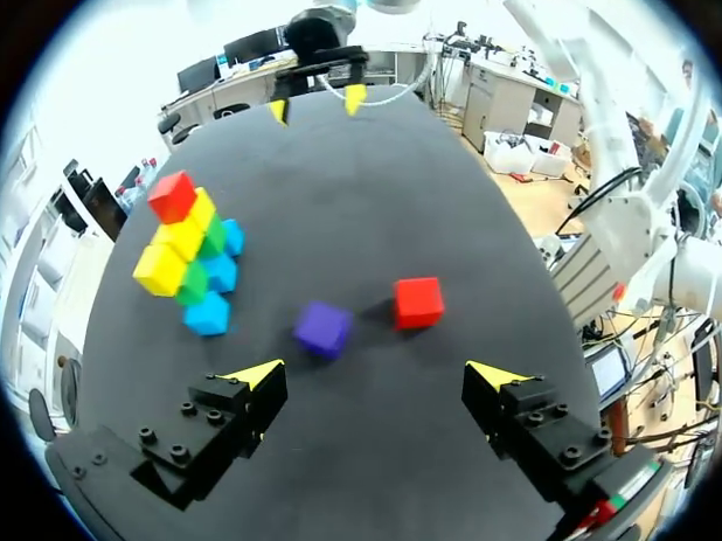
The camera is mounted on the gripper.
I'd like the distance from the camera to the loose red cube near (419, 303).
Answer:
17.3 centimetres
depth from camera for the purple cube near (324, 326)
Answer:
16.7 centimetres
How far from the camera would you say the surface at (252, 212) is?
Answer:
28.8 centimetres
